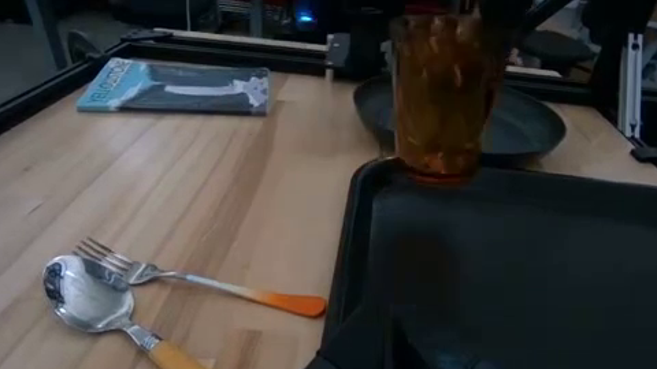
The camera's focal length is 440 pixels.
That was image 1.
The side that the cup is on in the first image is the right.
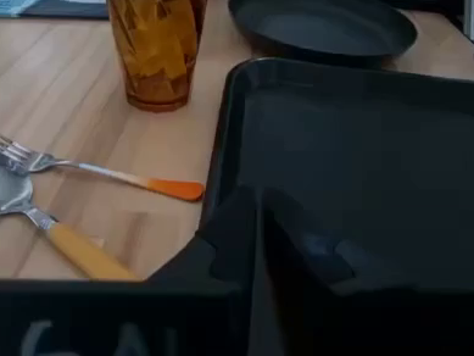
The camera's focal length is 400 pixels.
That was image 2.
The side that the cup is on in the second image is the left.
